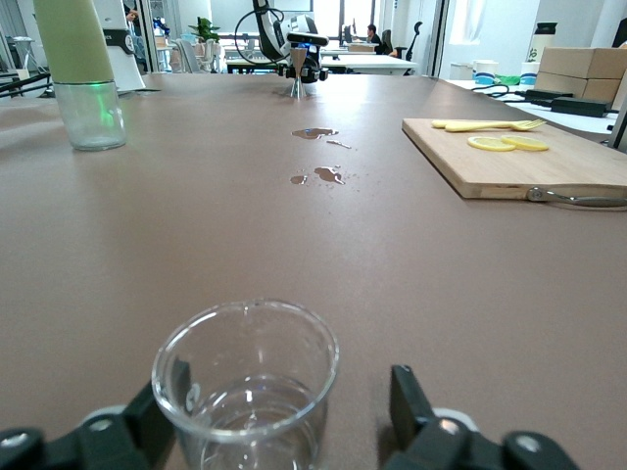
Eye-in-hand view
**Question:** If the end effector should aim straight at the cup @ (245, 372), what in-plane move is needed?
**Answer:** 0.019 metres to the left, 0.003 metres up.

